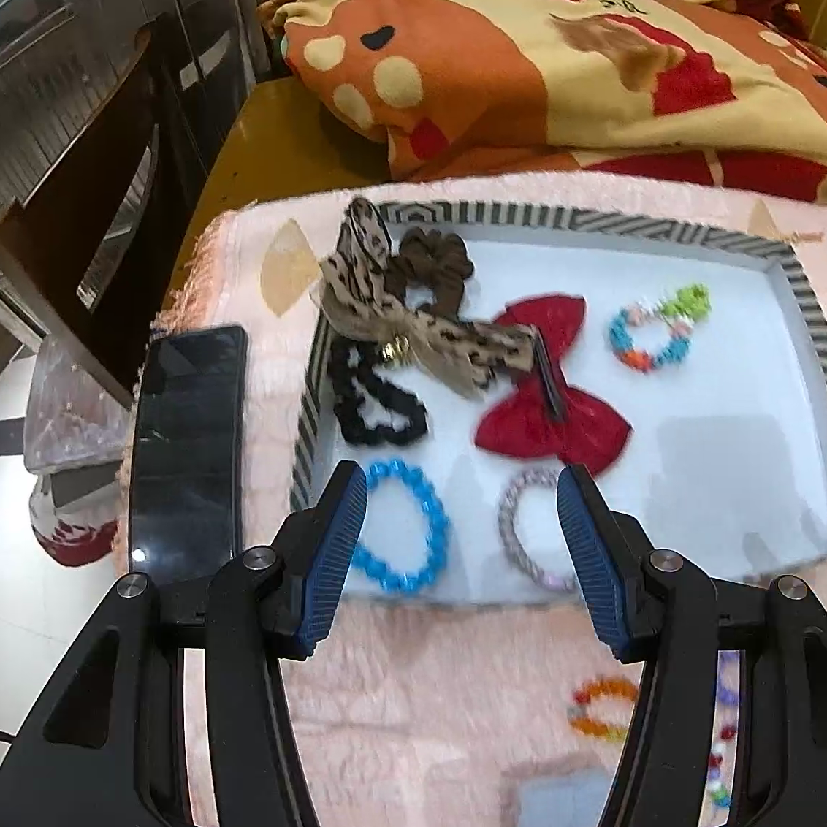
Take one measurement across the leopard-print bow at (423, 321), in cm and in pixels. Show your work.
True size ≈ 10.7 cm
Edge pixels: (334, 251), (492, 375)
Apparent size = √((492 - 334)² + (375 - 251)²) = 201 px
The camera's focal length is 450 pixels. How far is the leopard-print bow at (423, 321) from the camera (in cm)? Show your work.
Depth = focal length · true size / apparent size = 450 · 10.7 / 201 = 24.0 cm
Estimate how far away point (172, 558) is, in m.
0.191
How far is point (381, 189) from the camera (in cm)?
29.4
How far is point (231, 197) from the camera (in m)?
0.334
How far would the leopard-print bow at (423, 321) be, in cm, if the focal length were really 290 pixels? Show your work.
Depth = focal length · true size / apparent size = 290 · 10.7 / 201 = 15.4 cm
